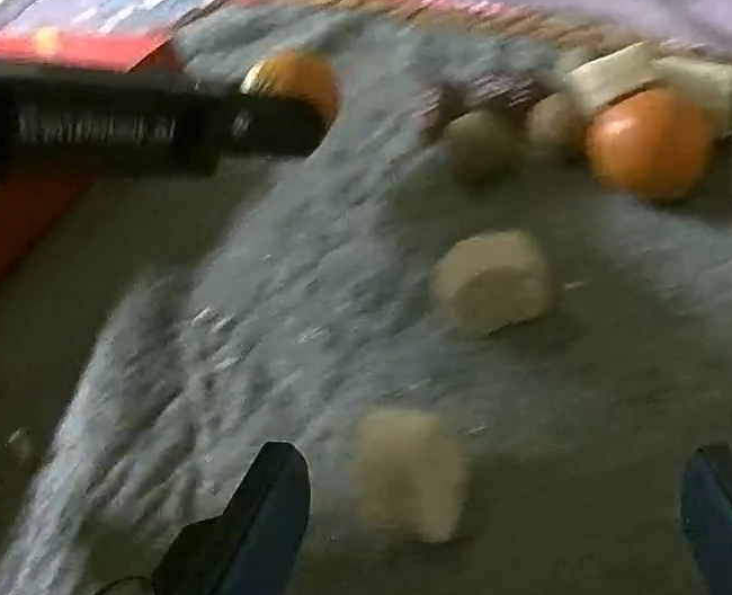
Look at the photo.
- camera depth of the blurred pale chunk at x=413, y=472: 153 millimetres
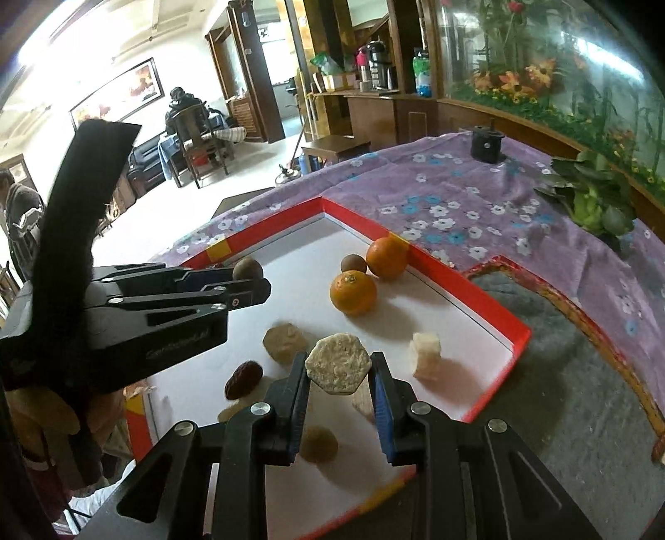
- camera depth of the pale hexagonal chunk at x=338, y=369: 102 millimetres
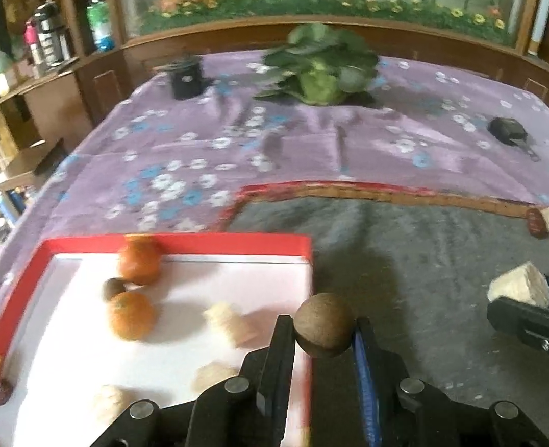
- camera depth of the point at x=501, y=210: 248 millimetres
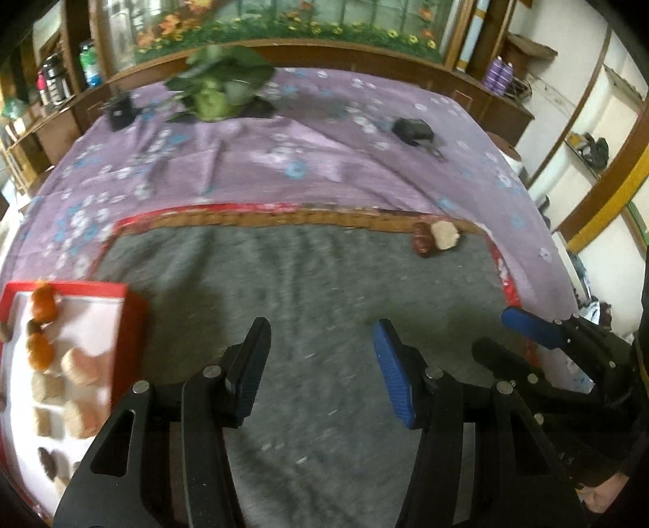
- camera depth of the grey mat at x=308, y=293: 176 millimetres
